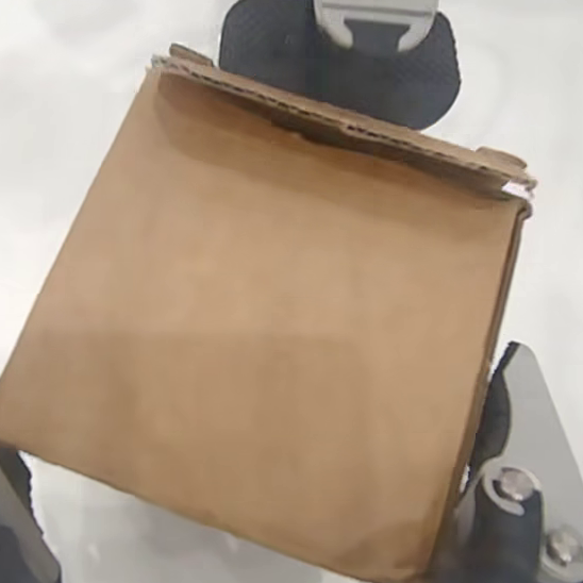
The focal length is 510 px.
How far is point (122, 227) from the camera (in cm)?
10.0
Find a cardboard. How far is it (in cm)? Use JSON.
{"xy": [259, 335], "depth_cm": 9.4}
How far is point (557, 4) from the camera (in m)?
0.234
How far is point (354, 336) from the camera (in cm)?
9.4
